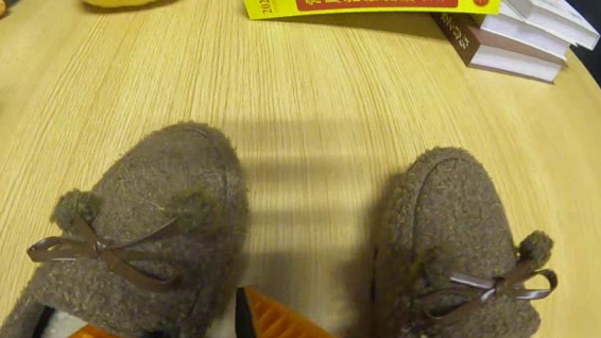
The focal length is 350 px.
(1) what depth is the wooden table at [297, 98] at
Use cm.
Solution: around 27.5 centimeters
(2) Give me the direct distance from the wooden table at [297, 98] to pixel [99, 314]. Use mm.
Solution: around 227 millimeters
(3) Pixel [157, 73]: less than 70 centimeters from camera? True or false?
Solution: true
